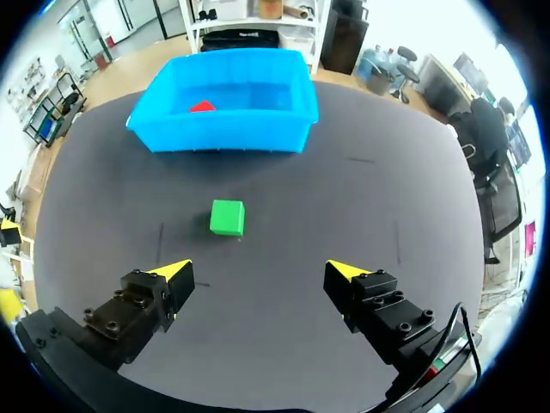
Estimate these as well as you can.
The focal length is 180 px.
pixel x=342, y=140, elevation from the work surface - 0 centimetres
